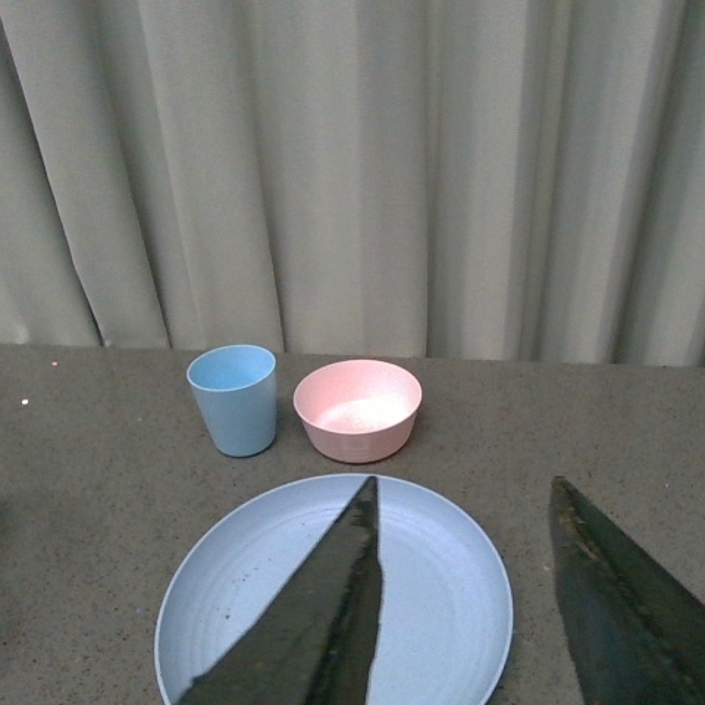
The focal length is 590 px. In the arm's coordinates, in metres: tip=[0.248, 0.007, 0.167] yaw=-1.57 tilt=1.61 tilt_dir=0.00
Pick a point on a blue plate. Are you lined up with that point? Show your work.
Blue plate: pixel (444, 639)
Spot straight below the gripper: below the image
Gap right in the image ≈ 0.010 m
Gap up in the image ≈ 0.167 m
Image right, in the arm's axes = (cos(yaw), sin(yaw)) = (cos(-1.57), sin(-1.57)) = (0.001, -1.000)
Image up, in the arm's axes = (-sin(yaw), cos(yaw)) = (1.000, 0.001)
Move = gap right × image right + gap up × image up = 0.010 × (0.001, -1.000) + 0.167 × (1.000, 0.001) = (0.167, -0.010) m
New position = tip + move = (0.248, 0.007) + (0.167, -0.010) = (0.415, -0.003) m
Length of the move = √(0.167² + (-0.010)²) = 0.167 m
Lined up (within 0.02 m)? 0.167 ≥ 0.02, so no
